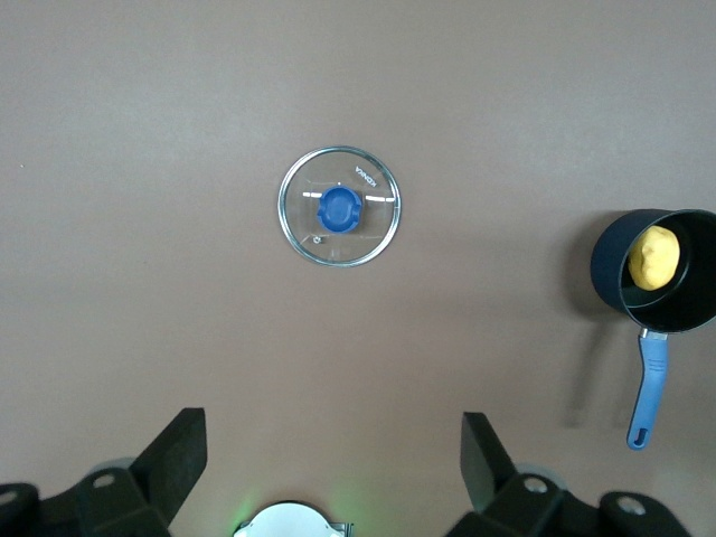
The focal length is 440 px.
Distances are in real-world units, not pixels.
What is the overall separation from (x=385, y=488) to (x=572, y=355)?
37.3 centimetres

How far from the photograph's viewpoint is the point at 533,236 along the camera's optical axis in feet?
2.095

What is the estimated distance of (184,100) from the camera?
1.915 ft

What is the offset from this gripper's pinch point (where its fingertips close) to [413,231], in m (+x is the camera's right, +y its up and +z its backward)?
(0.086, 0.124, -0.467)

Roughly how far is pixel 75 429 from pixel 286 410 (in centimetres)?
33.6

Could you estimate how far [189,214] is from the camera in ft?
2.021

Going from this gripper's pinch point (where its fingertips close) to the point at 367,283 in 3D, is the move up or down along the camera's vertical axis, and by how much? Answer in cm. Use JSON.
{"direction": "up", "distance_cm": 4.7}

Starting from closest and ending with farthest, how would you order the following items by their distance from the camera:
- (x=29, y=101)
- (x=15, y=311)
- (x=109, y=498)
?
(x=109, y=498), (x=29, y=101), (x=15, y=311)

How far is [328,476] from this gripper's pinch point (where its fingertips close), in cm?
61.0

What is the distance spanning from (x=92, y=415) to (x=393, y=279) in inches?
20.40

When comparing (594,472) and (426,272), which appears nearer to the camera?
(426,272)

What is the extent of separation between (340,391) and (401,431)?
12.0 cm

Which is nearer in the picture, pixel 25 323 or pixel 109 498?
pixel 109 498

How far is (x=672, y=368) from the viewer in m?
0.690

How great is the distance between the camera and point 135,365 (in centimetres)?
66.1

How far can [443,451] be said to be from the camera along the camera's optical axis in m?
0.707

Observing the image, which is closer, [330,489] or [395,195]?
[395,195]

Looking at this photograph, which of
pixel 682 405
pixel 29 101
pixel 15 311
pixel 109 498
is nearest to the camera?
pixel 109 498

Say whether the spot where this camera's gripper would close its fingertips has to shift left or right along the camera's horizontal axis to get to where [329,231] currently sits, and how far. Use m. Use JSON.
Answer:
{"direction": "left", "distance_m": 0.036}

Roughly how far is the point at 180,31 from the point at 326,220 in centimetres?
31.5

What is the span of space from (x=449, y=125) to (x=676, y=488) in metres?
0.721

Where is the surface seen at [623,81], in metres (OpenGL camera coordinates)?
(0.364, 0.267, -0.597)

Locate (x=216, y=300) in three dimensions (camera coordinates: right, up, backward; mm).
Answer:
(-216, -40, -643)

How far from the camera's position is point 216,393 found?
0.674 m

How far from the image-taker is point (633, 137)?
0.613 m

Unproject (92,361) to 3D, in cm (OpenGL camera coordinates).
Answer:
(-41.2, -13.5, -65.8)

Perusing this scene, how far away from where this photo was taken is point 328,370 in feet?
2.204
